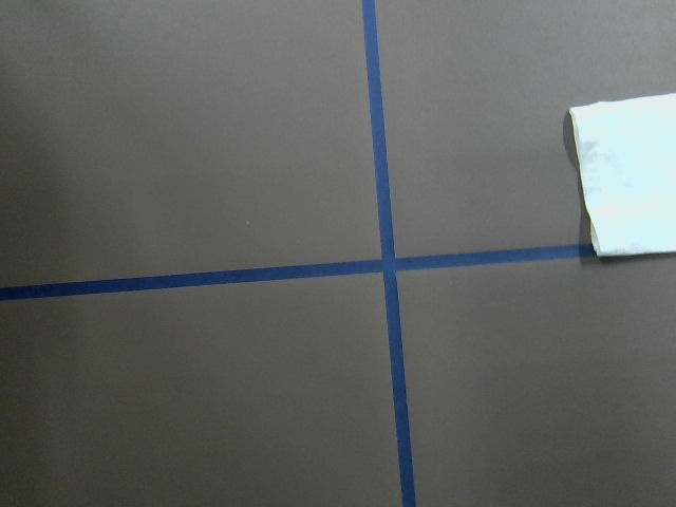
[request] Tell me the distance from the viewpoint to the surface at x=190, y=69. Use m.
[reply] 0.384 m.
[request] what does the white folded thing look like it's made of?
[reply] some kind of fabric
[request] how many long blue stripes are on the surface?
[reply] two
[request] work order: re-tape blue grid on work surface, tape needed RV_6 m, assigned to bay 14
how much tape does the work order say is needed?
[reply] it says RV_6 m of tape is needed.
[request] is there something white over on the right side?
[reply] yes, there is
